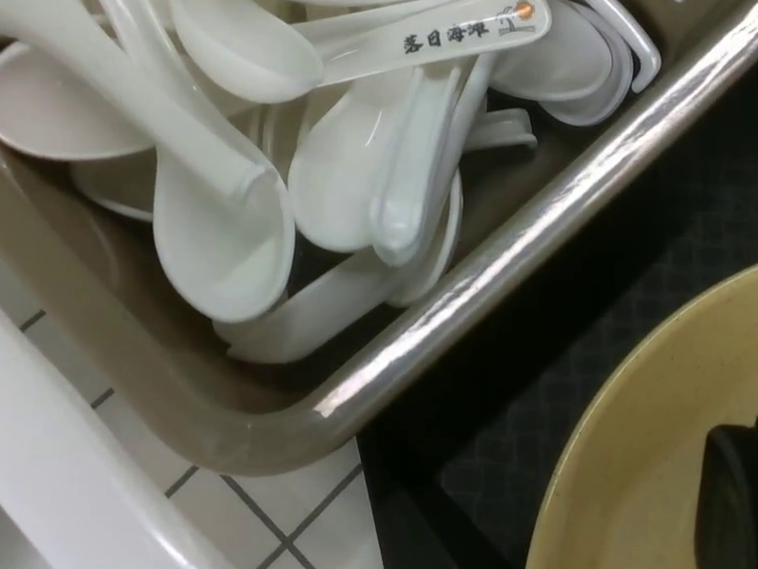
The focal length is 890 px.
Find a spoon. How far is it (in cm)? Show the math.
Position in the image: (556, 70)
Opposite edges: (528, 100), (590, 22)
Apparent size = sqrt((590 - 528)^2 + (100 - 22)^2) = 100 px
Actual size ≈ 3.3 cm
Depth = focal length * actual size / apparent size = 890 * 3.3 / 100 = 29.4 cm
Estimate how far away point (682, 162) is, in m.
0.337
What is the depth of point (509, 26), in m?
0.277
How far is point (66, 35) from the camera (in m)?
0.268
